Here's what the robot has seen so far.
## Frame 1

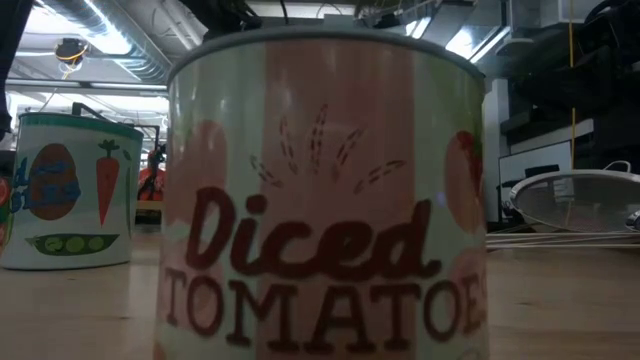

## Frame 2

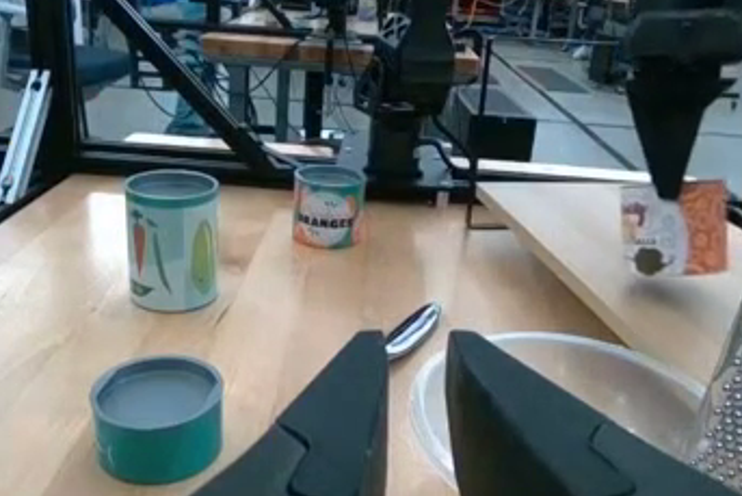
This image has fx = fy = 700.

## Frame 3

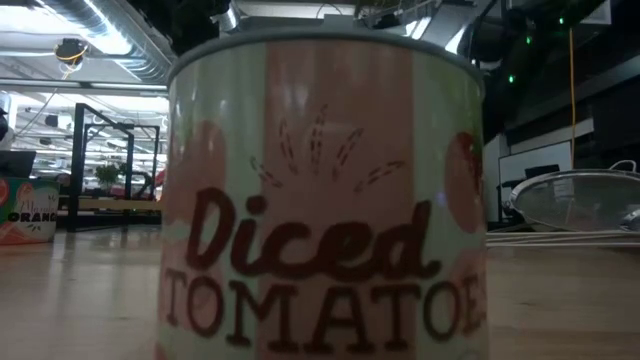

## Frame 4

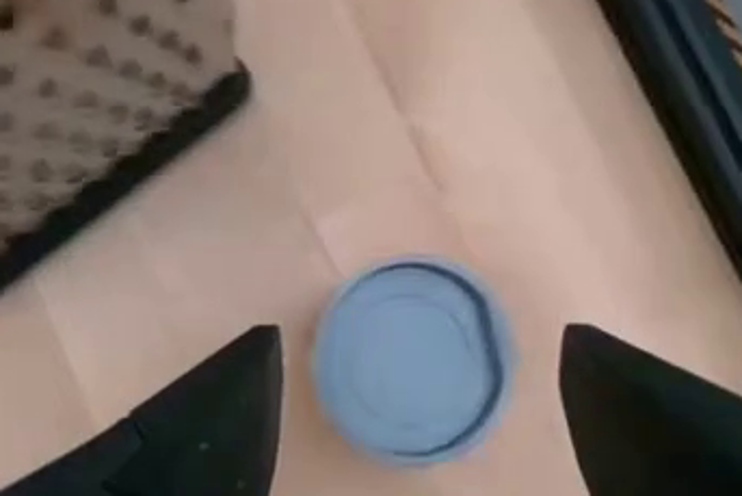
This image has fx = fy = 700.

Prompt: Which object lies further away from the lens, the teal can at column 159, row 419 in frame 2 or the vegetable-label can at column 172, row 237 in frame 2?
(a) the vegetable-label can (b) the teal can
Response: a

